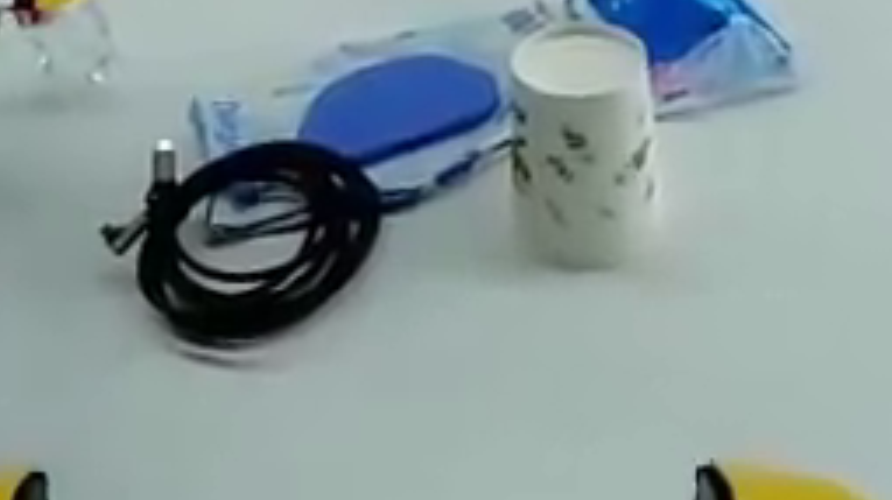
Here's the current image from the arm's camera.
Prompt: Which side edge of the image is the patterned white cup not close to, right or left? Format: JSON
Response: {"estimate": "left"}

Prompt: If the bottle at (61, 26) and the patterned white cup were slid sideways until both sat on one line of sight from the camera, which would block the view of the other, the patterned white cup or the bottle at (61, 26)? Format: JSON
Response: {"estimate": "the patterned white cup"}

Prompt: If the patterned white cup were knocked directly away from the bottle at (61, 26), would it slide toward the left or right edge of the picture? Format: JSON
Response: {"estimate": "right"}

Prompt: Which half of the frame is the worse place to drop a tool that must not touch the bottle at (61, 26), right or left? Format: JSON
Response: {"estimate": "left"}

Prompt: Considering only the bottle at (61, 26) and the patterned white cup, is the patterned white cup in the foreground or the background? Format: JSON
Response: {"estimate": "the foreground"}

